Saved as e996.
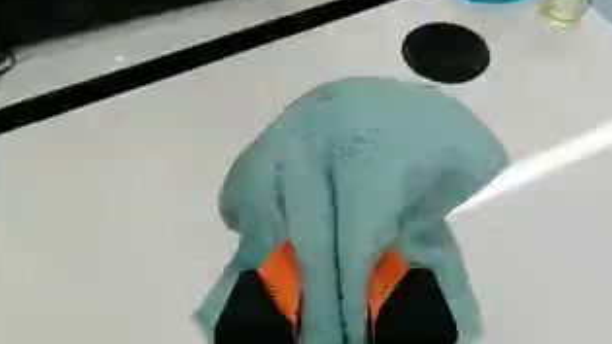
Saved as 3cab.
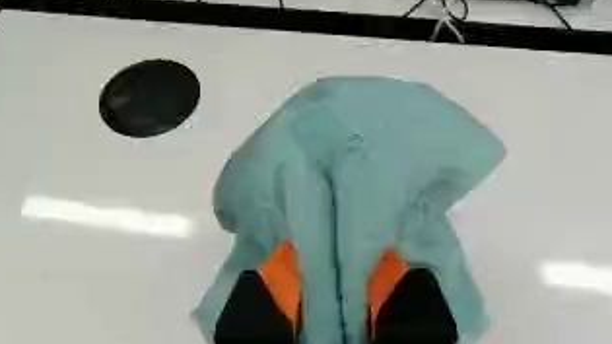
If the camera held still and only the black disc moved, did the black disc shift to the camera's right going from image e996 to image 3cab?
no

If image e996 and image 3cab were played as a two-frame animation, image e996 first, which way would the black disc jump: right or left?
left

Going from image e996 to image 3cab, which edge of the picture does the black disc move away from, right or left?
right

